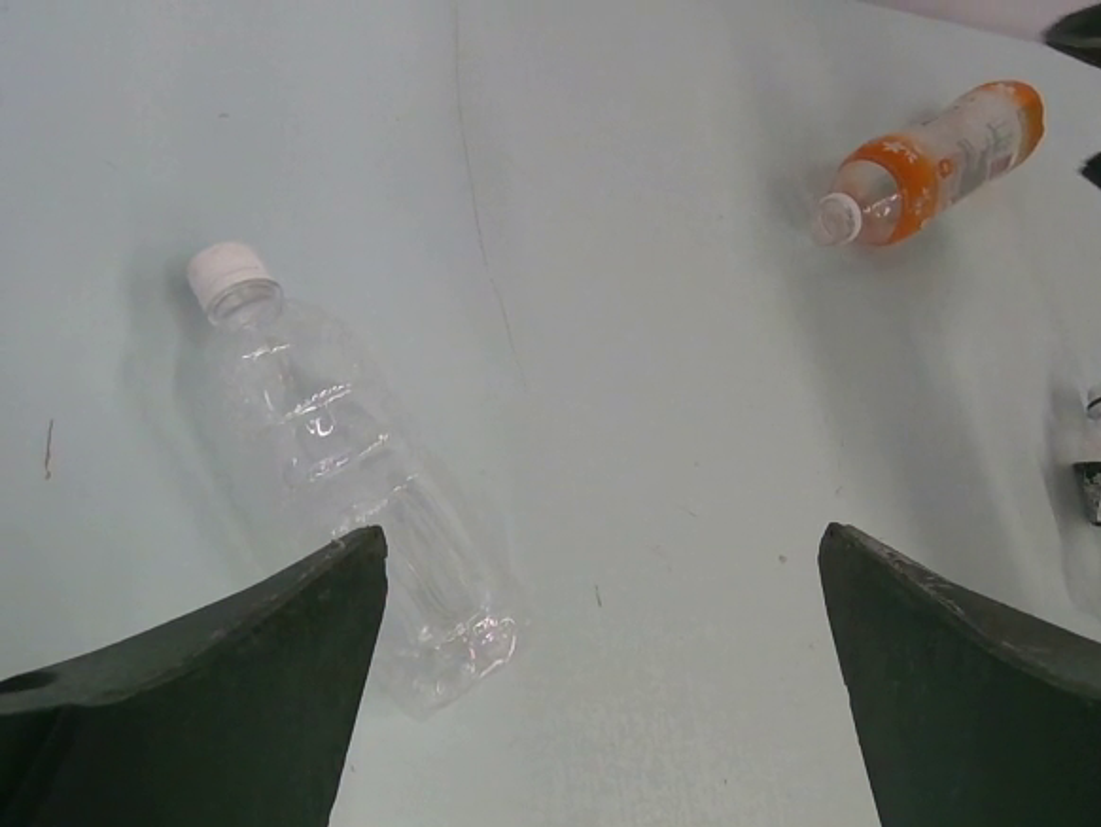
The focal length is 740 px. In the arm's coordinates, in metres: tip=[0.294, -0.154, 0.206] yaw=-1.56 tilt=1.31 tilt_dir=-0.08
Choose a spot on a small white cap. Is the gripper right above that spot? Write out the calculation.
Small white cap: at (838, 212)
Going straight down, the gripper lands at: (467, 675)
Offset right in the picture ≈ 0.199 m
Offset up in the picture ≈ 0.274 m
Picture right, in the arm's axes = (cos(yaw), sin(yaw)) = (cos(-1.56), sin(-1.56)) = (0.011, -1.000)
Picture up, in the arm's axes = (-sin(yaw), cos(yaw)) = (1.000, 0.011)
Move = offset right · picture right + offset up · picture up = 0.199 · (0.011, -1.000) + 0.274 · (1.000, 0.011) = (0.276, -0.196) m
Target = tip + move = (0.294, -0.154) + (0.276, -0.196) = (0.570, -0.350) m
Distance to move = √(0.276² + (-0.196)²) = 0.339 m
Lined up (within 0.02 m)? 0.339 ≥ 0.02, so no
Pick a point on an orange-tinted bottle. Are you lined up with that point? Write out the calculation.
Orange-tinted bottle: at (914, 171)
Going straight down, the gripper lands at: (467, 675)
Offset right in the picture ≈ 0.239 m
Offset up in the picture ≈ 0.296 m
Picture right, in the arm's axes = (cos(yaw), sin(yaw)) = (cos(-1.56), sin(-1.56)) = (0.011, -1.000)
Picture up, in the arm's axes = (-sin(yaw), cos(yaw)) = (1.000, 0.011)
Move = offset right · picture right + offset up · picture up = 0.239 · (0.011, -1.000) + 0.296 · (1.000, 0.011) = (0.299, -0.236) m
Target = tip + move = (0.294, -0.154) + (0.299, -0.236) = (0.593, -0.390) m
Distance to move = √(0.299² + (-0.236)²) = 0.381 m
Lined up (within 0.02 m)? 0.381 ≥ 0.02, so no
